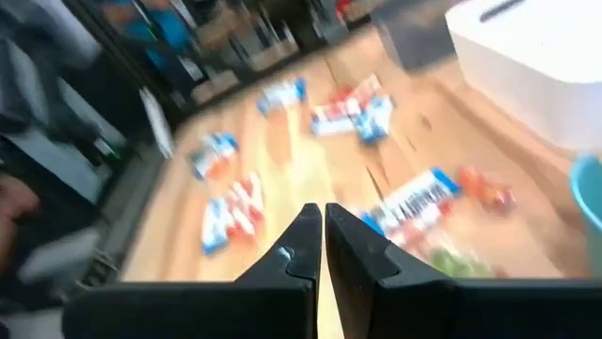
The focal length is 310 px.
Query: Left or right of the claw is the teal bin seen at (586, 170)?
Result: right
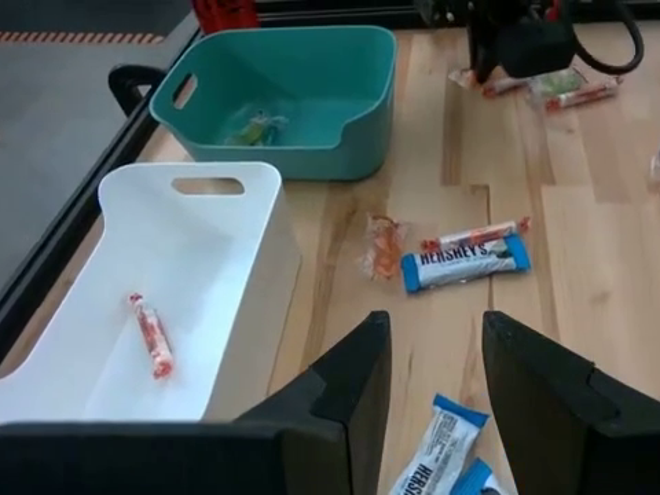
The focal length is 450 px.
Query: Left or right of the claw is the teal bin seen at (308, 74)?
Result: left
